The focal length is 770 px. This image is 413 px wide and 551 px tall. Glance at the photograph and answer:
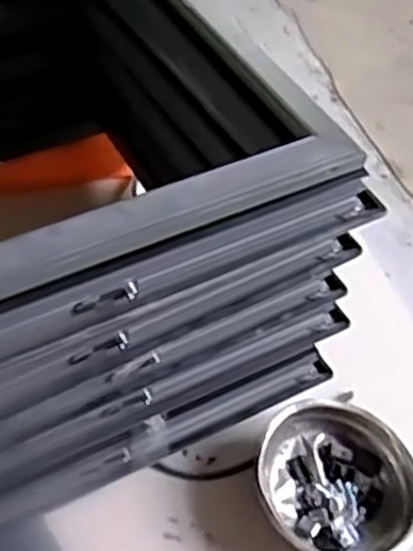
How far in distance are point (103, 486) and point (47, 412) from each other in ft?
0.61

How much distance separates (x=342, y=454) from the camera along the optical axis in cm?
95.6

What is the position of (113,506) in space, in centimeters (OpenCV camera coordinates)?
(-10.4, 25.5, 88.3)

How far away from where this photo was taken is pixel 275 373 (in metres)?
0.94

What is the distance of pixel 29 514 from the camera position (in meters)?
0.81

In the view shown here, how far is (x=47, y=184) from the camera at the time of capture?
1.18 m

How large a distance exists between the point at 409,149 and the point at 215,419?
69.2 cm

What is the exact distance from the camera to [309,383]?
3.175 feet

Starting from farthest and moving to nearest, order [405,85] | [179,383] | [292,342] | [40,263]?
[405,85] → [292,342] → [179,383] → [40,263]

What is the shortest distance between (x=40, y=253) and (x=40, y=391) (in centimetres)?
15.9

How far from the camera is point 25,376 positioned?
64.0 cm

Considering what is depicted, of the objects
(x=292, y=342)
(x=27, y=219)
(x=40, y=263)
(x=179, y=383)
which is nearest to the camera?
(x=40, y=263)

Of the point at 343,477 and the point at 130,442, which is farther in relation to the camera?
the point at 343,477

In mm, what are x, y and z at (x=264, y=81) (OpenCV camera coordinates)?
(56, -185, 726)

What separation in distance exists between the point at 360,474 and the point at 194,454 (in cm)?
19.6

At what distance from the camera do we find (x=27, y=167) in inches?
45.59

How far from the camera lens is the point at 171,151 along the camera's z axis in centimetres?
99.0

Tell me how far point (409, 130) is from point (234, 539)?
0.83 meters

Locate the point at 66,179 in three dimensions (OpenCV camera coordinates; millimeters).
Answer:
(-218, -149, 1182)

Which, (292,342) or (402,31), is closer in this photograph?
(292,342)

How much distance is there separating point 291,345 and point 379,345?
0.24 m

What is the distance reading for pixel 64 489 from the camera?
2.710 feet

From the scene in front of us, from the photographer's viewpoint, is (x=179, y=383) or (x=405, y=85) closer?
(x=179, y=383)
